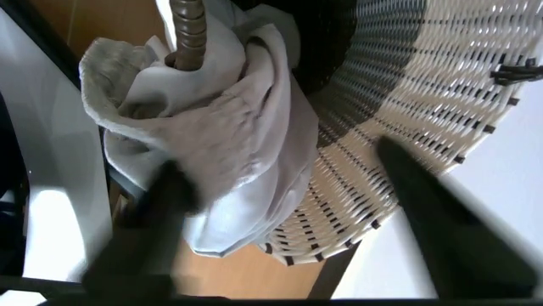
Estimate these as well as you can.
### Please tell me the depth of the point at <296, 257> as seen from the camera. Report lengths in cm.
27.3 cm

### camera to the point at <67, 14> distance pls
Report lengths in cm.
54.2 cm

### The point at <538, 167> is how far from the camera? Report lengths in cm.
56.2 cm

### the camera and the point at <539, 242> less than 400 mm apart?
No

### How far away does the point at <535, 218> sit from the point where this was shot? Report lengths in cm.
55.5 cm

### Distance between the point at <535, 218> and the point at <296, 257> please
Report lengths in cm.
59.4 cm

